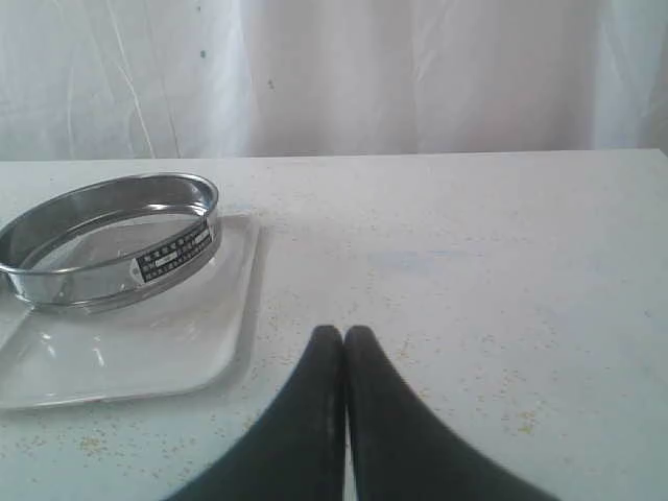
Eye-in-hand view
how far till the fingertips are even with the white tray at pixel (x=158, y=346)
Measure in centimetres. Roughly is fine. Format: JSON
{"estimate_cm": 25}
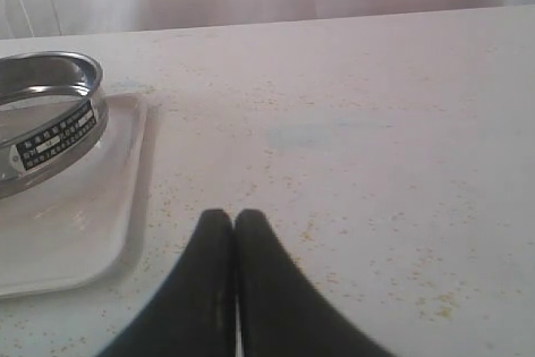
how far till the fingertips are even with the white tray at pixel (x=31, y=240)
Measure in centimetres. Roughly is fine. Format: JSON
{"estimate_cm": 25}
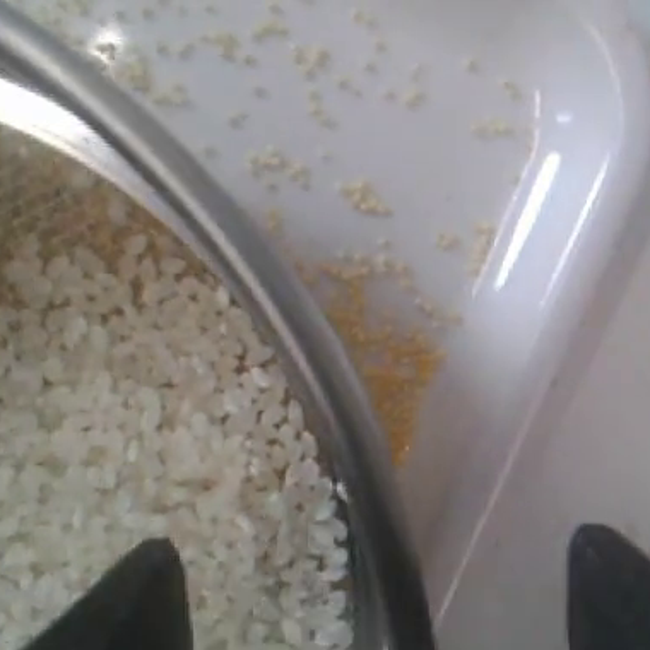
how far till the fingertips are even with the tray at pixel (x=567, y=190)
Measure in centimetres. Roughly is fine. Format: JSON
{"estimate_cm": 5}
